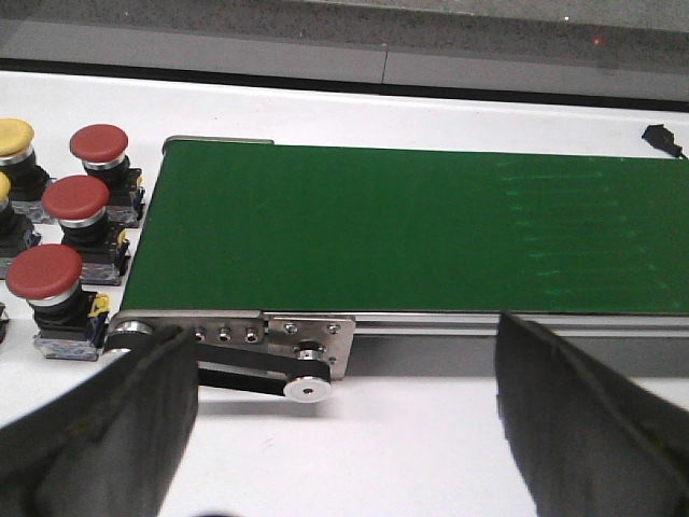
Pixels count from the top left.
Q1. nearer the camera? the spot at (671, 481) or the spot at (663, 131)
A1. the spot at (671, 481)

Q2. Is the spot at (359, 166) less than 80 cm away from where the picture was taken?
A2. yes

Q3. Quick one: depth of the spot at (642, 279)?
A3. approx. 33.0 cm

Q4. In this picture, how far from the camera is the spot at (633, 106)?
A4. approx. 60.3 cm

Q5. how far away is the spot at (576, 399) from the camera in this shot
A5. approx. 8.6 cm

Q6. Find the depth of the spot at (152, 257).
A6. approx. 31.0 cm

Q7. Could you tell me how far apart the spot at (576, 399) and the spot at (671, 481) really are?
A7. approx. 2.2 cm

